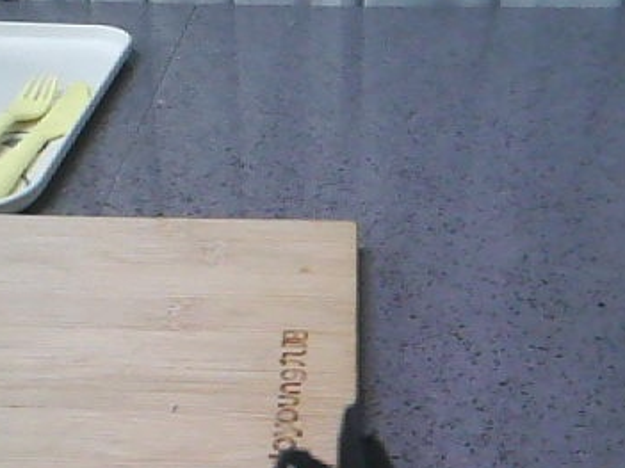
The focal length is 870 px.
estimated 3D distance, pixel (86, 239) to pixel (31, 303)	4.9 cm
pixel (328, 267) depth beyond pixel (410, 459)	7.1 cm
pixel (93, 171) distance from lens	48.8 cm
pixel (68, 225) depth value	40.7 cm
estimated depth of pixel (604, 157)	50.4 cm
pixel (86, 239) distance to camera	39.7 cm
